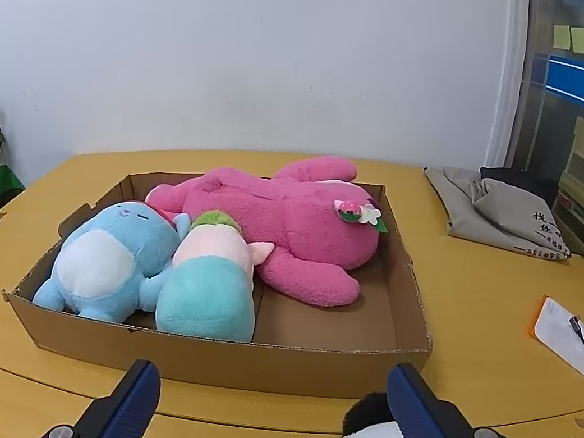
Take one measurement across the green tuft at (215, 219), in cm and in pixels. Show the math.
True span ≈ 4.8 cm
Opposite edges: (197, 217), (237, 223)
Span in the image = √((237 − 197)² + (223 − 217)²) = 40 px
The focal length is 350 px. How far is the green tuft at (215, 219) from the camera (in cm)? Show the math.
Depth = focal length × true span / span in the image = 350 × 4.8 / 40 = 42.0 cm
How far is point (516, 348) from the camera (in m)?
0.370
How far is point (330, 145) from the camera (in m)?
0.910
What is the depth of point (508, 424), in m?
0.285
